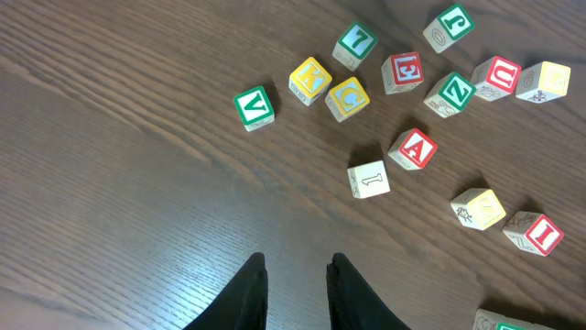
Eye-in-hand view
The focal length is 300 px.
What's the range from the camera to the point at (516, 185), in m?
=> 0.317
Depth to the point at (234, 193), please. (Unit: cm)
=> 30.0
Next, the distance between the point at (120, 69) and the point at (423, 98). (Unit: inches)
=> 12.5
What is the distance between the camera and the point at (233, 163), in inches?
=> 11.9
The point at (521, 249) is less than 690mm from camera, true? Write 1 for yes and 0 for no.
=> 1
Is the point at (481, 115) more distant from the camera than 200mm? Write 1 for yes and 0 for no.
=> 1
